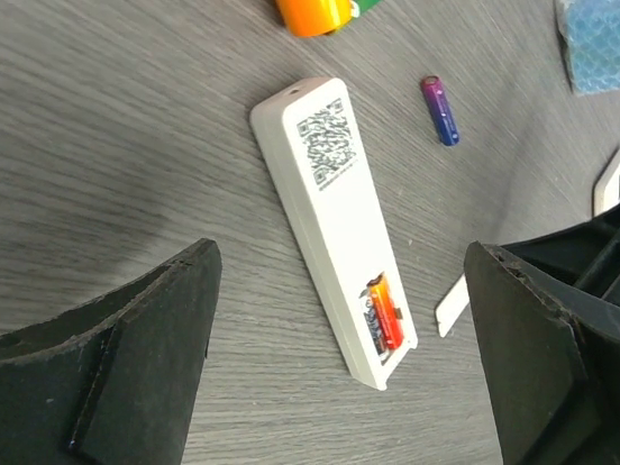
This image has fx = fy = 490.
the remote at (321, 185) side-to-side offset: 11 millimetres to the left
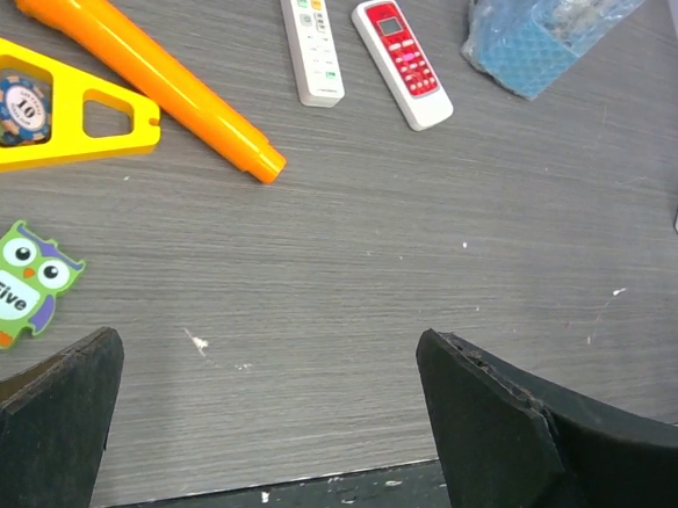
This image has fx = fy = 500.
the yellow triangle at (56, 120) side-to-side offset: 148 millimetres to the left
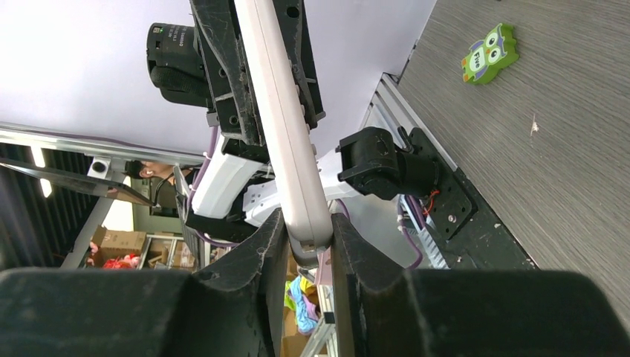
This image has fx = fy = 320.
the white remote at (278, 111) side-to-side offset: 11 millimetres to the left
